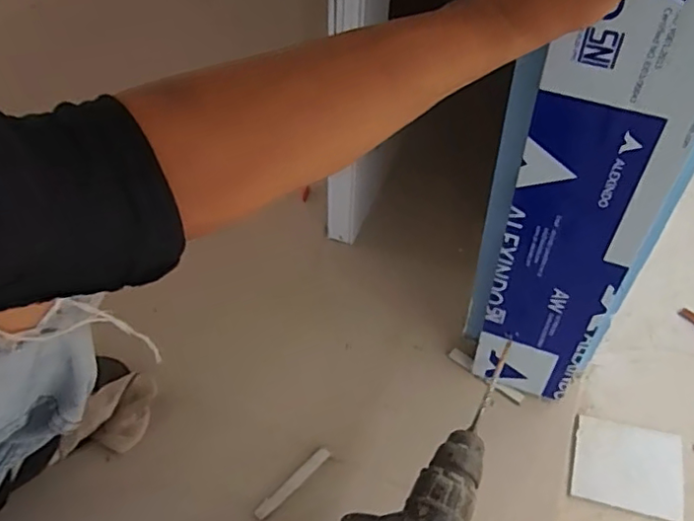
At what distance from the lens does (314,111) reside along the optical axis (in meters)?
0.30

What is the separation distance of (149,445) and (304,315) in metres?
0.23

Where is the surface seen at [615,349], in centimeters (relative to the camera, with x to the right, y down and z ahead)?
(33.1, 11.0, 68.1)

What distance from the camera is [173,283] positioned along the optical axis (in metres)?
0.77

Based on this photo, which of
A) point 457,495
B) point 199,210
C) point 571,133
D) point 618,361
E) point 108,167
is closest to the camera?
point 108,167

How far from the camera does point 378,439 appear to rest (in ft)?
2.06

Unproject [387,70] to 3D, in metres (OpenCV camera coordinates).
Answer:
(0.022, -0.098, 0.303)

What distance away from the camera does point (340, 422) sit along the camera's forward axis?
25.12 inches

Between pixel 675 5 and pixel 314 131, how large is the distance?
0.20 m

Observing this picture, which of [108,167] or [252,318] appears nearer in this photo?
[108,167]

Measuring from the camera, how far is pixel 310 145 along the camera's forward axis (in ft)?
1.00

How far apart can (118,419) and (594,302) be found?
19.46 inches

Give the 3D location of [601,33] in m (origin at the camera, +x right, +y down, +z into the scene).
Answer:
(0.145, -0.129, 0.322)

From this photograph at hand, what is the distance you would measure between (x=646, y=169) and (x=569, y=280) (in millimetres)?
136

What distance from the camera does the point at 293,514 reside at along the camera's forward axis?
61.0 cm

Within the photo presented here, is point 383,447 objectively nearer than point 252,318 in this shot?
Yes

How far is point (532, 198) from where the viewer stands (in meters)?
0.43

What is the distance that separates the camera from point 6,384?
13.10 inches

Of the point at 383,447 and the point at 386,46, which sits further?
the point at 383,447

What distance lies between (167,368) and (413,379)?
289 mm

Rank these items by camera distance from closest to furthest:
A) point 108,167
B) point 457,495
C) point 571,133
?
point 108,167
point 571,133
point 457,495

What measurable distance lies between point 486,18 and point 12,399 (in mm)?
334

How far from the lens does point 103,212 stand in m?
0.26
